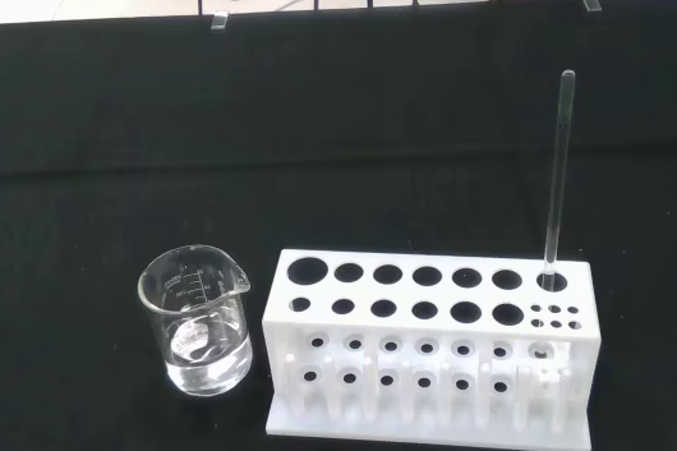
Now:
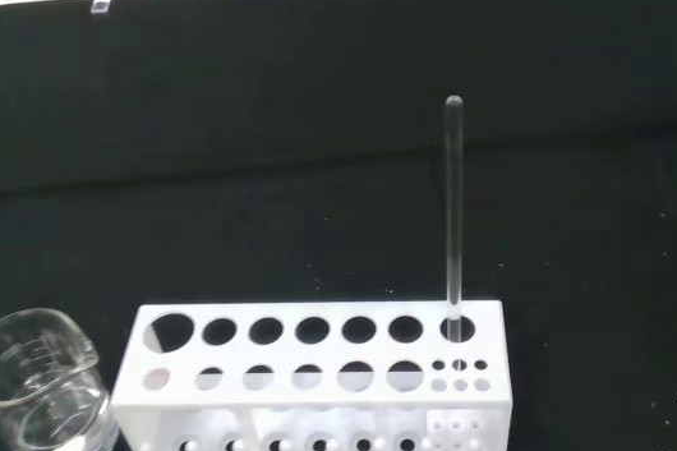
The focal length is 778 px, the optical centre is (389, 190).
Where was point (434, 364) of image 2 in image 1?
[533, 307]
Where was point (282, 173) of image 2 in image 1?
[384, 165]
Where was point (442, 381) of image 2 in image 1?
[540, 320]
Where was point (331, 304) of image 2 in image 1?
[442, 257]
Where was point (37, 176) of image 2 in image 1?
[172, 158]
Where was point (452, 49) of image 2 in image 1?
[534, 70]
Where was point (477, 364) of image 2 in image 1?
[569, 309]
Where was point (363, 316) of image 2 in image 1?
[470, 268]
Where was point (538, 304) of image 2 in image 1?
[614, 283]
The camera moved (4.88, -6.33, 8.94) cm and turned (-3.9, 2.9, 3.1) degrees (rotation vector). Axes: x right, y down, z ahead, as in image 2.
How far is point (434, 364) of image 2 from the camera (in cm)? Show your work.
Same point in image 1: (533, 307)
Lens distortion: small
Without the rotation = (533, 307) rotated by (3.9, -2.9, -3.1) degrees = (496, 246)
Shift in y = 246 - 364 = -118 px
Pixels from centre = 246 - 190 = 56 px
Depth = (focal length · move down - pixels from centre · move ahead) / shift = (778 · (-6.33) - 56 · 8.94) / (-118) = (-4924.74 - 500.64) / (-118) = -5425.38 / (-118) = 46.0 cm
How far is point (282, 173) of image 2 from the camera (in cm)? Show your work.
Same point in image 1: (384, 165)
Lens distortion: small
Without the rotation = (384, 165) rotated by (3.9, -2.9, -3.1) degrees = (342, 113)
Shift in x = 342 - 282 = 60 px
Pixels from centre = 342 - 389 = -47 px
Depth = (focal length · move right - pixels from centre · move ahead) / shift = (778 · 4.88 - (-47) · 8.94) / 60 = (3796.64 - (-420.18)) / 60 = 4216.82 / 60 = 70.3 cm
